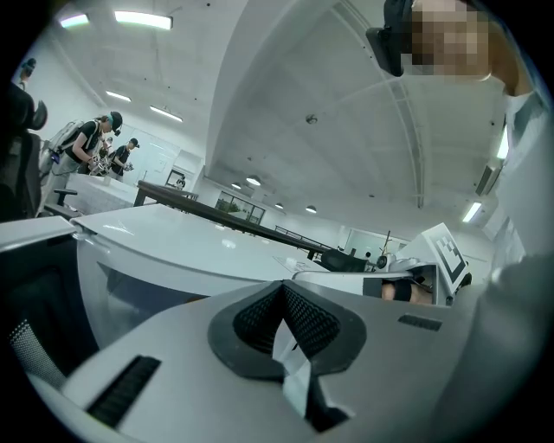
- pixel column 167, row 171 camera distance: 11.2 feet
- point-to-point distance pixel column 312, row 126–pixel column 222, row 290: 9.0 feet
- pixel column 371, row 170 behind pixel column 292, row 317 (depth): 7.9 feet
